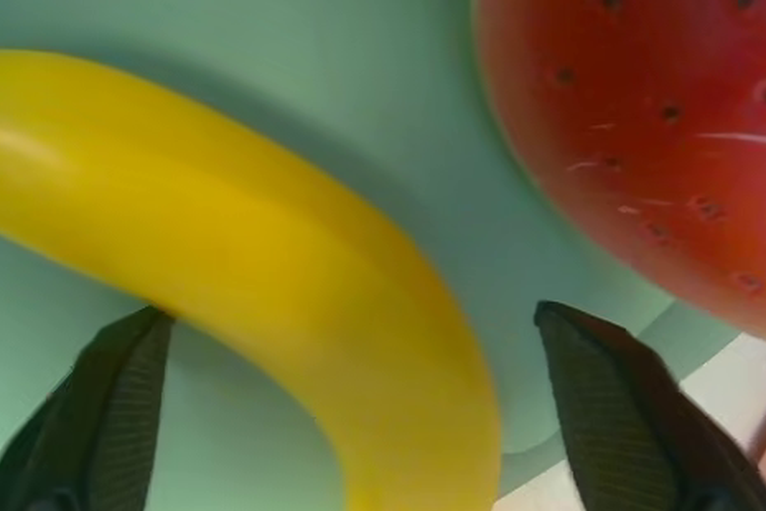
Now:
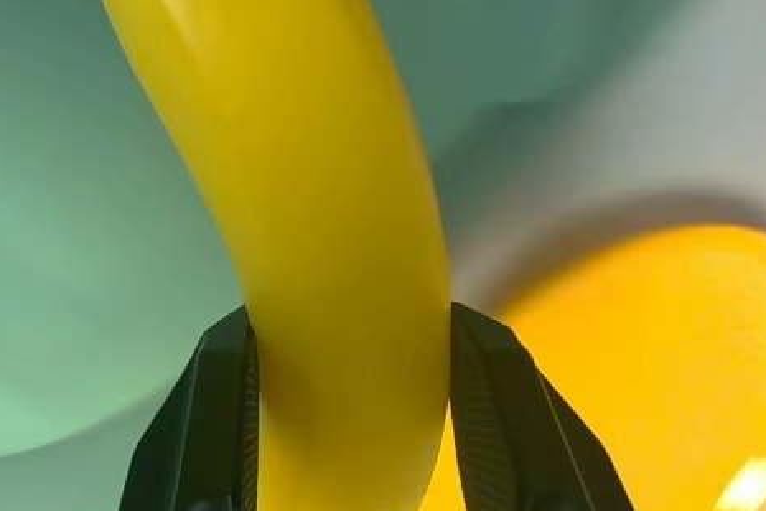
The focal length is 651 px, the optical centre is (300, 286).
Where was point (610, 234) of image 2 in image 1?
out of view
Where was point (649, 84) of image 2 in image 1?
hidden
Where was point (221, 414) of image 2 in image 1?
on the gripper
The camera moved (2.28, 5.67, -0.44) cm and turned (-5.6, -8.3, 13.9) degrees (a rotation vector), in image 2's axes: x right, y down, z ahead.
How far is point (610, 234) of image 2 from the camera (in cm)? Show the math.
Same point in image 1: out of view, so can't triangulate
Estimated depth ~ 19.1 cm
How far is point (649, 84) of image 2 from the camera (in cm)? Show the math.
Same point in image 1: hidden, so can't triangulate
Estimated depth ~ 17.6 cm
